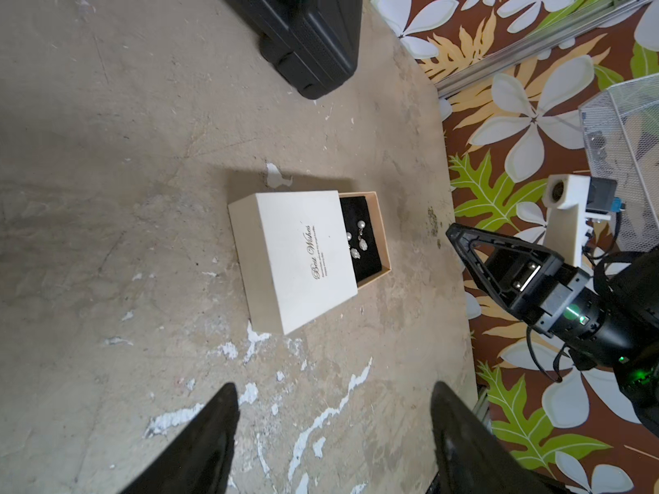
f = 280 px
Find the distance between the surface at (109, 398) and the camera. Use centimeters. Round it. That's 14 cm.
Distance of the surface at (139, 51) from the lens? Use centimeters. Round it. I'd estimate 17 cm.
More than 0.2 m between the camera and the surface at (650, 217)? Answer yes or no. yes
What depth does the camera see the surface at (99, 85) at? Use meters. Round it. Estimated at 0.16 m.
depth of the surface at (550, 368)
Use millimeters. The surface at (550, 368) sits about 589 mm away.
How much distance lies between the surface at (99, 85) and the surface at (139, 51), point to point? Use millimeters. I'd say 36 mm.
